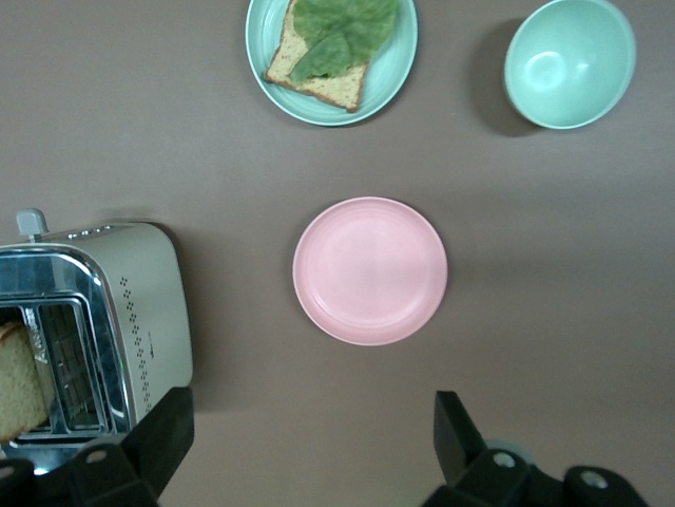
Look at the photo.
Input: Please verify whether the lens is less than 1000 millimetres from the pink plate near <368, 270>. (Y/N)
Output: Y
Input: Which one is closer up, the point at <137, 446> or the point at <203, 29>?
Output: the point at <137, 446>
Input: Work out how far the point at <514, 261> is from the camera's viewpoint.
Output: around 545 millimetres
Input: Work out whether the point at <341, 83> or the point at <531, 459> is the more distant one.
Output: the point at <531, 459>
